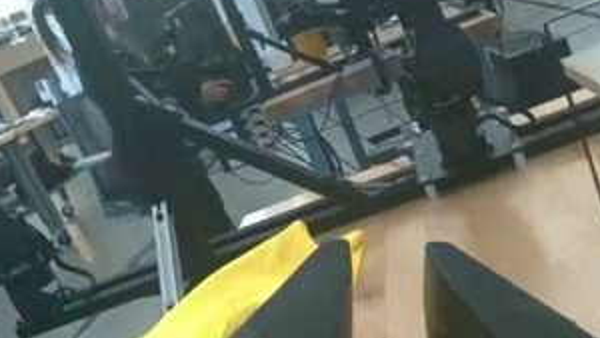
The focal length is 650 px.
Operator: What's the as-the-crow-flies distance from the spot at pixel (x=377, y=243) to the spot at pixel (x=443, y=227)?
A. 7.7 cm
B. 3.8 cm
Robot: A.
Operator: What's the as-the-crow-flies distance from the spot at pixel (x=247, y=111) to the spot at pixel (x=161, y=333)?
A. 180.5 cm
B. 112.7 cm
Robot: A.
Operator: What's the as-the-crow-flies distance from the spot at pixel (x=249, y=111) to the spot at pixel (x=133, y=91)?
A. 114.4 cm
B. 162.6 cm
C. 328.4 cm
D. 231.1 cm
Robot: B.
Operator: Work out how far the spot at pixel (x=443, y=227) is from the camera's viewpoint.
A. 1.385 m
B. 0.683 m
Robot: B.
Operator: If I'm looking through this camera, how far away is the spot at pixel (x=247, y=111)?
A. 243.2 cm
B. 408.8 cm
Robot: A.
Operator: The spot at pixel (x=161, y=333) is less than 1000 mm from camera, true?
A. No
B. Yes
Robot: B.
